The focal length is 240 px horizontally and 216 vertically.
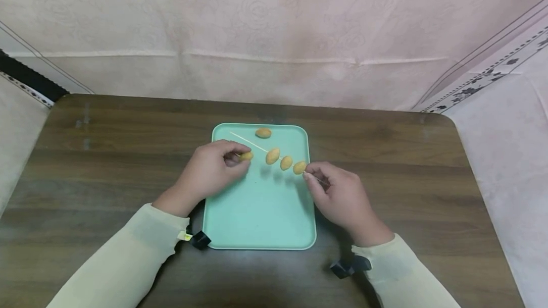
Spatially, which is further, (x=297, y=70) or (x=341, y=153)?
(x=341, y=153)

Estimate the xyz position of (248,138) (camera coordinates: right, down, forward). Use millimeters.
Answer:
(-59, -38, 547)

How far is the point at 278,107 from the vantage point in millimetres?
630

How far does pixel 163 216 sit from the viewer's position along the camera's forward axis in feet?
1.160

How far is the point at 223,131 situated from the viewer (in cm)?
54.6

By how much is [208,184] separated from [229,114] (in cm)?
26.5

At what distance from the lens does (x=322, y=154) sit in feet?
1.882

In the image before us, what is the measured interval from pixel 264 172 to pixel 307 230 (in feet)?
0.525

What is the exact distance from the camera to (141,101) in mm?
584

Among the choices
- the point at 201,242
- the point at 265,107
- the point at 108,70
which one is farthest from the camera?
the point at 265,107

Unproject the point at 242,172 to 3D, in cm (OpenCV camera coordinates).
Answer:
(-5.8, 3.8, 43.9)

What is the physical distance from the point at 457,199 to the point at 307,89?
42.8 centimetres

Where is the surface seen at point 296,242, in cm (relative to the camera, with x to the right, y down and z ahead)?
(4.3, 19.0, 45.8)

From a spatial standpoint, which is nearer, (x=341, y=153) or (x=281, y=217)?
(x=281, y=217)

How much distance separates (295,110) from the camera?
634 mm

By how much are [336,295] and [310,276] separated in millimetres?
58

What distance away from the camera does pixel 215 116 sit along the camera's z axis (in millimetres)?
589

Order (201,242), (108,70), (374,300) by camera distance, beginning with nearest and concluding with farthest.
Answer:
(201,242)
(374,300)
(108,70)

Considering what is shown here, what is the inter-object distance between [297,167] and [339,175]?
2.84 inches

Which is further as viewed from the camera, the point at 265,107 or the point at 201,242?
the point at 265,107

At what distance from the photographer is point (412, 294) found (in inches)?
14.29

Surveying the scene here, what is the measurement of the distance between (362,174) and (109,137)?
583 millimetres

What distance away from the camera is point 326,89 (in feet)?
1.864
